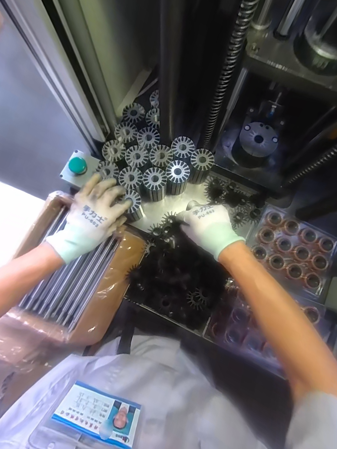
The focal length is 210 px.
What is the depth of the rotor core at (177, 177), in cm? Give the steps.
Endpoints: (177, 160), (177, 195)
True span: about 8.3 cm
Span in pixels = 195 - 160 = 35 px
Depth = focal length * true span / span in pixels = 210 * 8.3 / 35 = 49.8 cm
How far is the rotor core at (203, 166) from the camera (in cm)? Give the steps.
Endpoints: (201, 148), (201, 183)
True span: about 8.5 cm
Span in pixels = 183 - 148 = 35 px
Depth = focal length * true span / span in pixels = 210 * 8.5 / 35 = 51.0 cm
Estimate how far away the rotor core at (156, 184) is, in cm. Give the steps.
Endpoints: (154, 167), (154, 202)
True span: about 8.2 cm
Span in pixels = 202 - 167 = 35 px
Depth = focal length * true span / span in pixels = 210 * 8.2 / 35 = 49.2 cm
